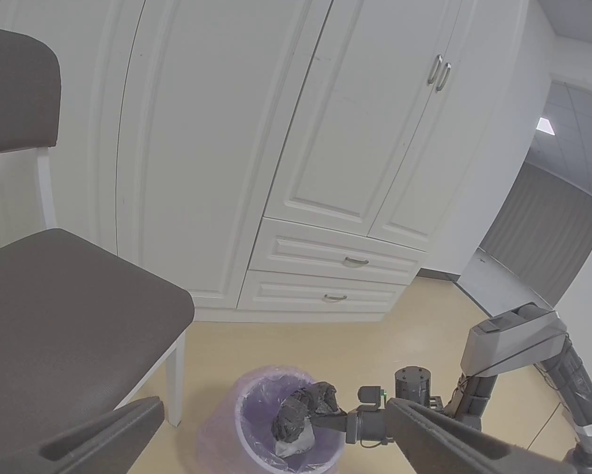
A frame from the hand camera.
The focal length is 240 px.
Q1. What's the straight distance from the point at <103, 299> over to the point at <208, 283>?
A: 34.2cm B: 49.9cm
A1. B

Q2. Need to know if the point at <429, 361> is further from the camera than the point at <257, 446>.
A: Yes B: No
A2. A

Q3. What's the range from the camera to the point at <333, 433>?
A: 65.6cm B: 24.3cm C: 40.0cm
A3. C

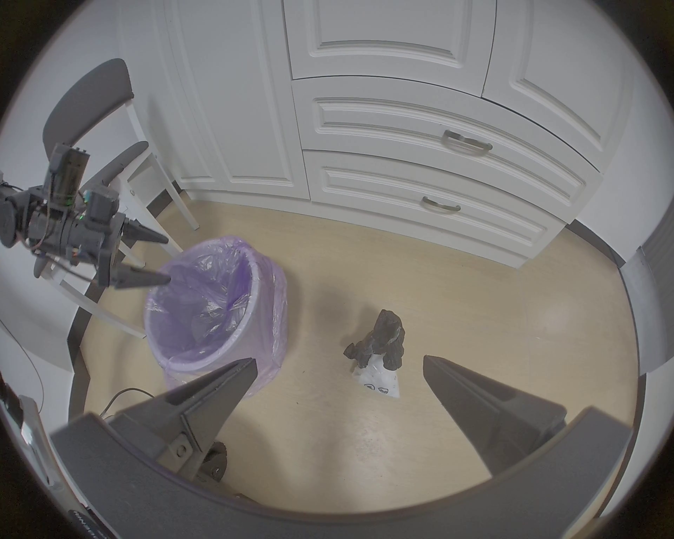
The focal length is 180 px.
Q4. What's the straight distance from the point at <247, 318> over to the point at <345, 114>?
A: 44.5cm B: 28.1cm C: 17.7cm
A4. A

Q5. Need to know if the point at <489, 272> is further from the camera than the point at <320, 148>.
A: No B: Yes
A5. B

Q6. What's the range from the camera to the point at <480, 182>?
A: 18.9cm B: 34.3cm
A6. B

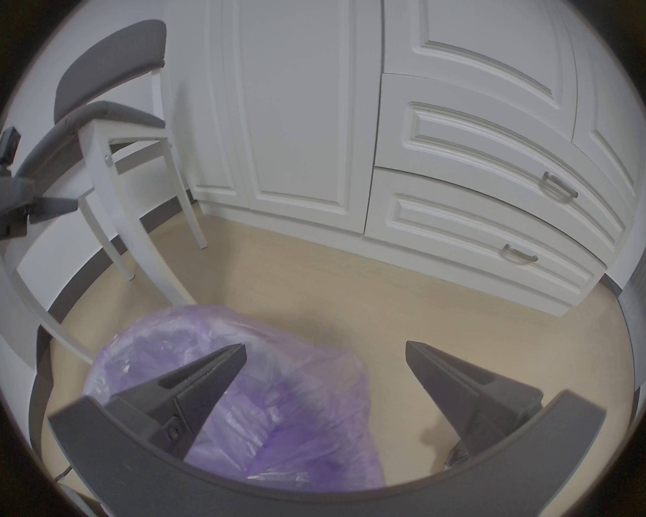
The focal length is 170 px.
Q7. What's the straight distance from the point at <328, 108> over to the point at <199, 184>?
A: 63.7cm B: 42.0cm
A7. A

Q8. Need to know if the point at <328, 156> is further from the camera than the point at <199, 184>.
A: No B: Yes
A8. A

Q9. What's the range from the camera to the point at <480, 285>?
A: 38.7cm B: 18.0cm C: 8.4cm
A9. A

